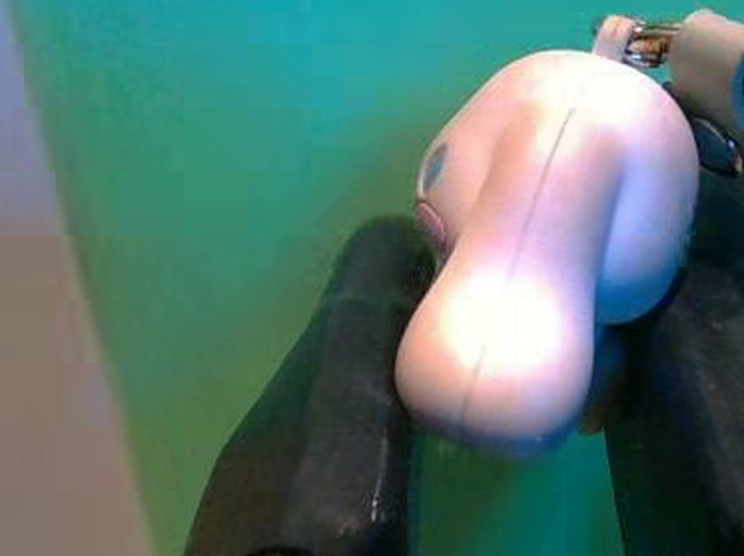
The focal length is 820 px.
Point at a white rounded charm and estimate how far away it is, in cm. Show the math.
Pixel: (555, 188)
Endpoints: (423, 224), (670, 281)
Apparent span = √((670 - 423)² + (281 - 224)²) = 253 px
True span ≈ 2.4 cm
Distance from the camera = focal length · true span / apparent span = 820 · 2.4 / 253 = 7.8 cm
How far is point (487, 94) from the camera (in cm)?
8.3
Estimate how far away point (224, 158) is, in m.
0.103
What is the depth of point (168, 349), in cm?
10.4
